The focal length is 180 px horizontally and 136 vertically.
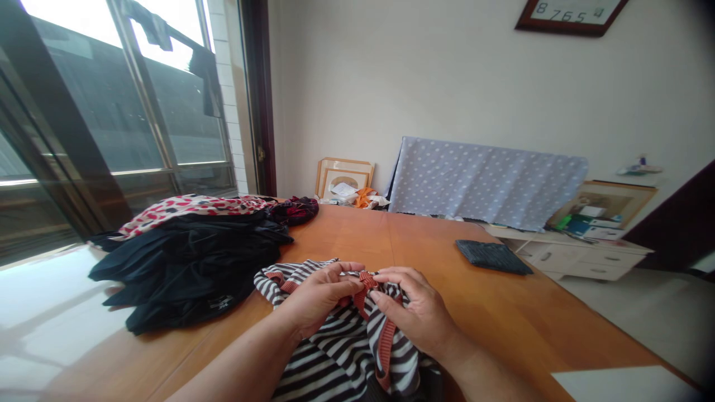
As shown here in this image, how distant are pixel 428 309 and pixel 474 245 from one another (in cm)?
48.6

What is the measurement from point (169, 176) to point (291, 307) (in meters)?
2.972

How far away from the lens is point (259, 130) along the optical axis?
1203 millimetres

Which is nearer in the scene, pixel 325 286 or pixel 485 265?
pixel 325 286

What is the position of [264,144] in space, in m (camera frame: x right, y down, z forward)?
(-0.671, -0.579, 1.266)

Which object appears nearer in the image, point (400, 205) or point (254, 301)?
point (254, 301)

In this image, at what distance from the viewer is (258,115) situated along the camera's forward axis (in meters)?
1.156

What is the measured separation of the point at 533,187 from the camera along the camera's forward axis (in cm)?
133.9

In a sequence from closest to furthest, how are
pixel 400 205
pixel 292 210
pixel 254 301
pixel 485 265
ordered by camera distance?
pixel 254 301 < pixel 485 265 < pixel 292 210 < pixel 400 205

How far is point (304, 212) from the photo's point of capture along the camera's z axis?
2.271ft

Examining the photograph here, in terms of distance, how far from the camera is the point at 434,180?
135.4cm

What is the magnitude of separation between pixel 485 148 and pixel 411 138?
0.502m

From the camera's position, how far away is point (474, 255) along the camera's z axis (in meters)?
0.535

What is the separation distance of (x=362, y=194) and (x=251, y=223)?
0.982m

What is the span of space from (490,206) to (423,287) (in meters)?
1.521

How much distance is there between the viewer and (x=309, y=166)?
5.253 ft

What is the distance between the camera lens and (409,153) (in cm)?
123.8

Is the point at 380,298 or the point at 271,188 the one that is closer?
the point at 380,298

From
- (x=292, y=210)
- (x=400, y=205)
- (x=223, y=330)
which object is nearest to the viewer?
(x=223, y=330)

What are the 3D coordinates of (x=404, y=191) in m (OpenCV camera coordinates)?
(0.357, -0.154, 1.391)

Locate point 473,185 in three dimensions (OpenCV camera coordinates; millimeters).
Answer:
(859, -208, 1345)

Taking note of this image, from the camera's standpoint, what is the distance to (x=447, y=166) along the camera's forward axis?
1.295m

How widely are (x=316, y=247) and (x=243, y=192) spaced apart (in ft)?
4.483
